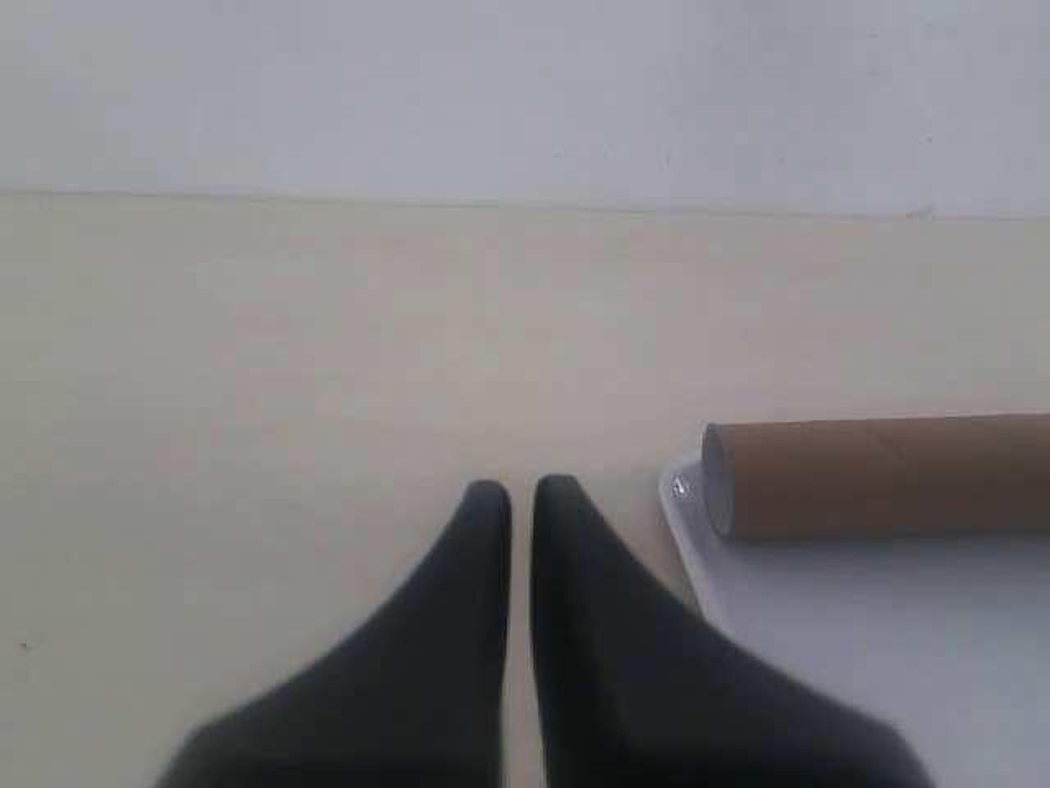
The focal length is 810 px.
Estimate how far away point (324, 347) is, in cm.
47.8
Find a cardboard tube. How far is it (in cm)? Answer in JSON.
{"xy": [785, 480], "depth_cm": 31.7}
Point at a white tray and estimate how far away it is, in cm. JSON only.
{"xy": [924, 632], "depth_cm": 31.2}
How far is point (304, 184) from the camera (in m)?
0.660
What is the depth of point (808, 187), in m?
0.666
